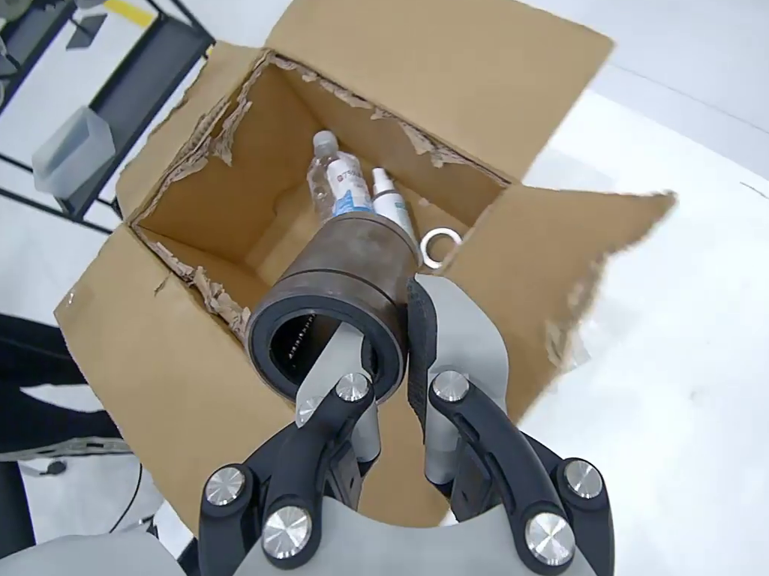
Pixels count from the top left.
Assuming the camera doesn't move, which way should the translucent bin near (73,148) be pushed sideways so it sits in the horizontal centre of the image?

Right

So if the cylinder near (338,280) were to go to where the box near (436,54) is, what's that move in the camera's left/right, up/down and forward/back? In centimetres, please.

Right by 3.2cm; up by 18.8cm; forward by 18.0cm

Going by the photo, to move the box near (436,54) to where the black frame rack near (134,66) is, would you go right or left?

Left

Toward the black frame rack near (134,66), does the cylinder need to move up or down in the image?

Up

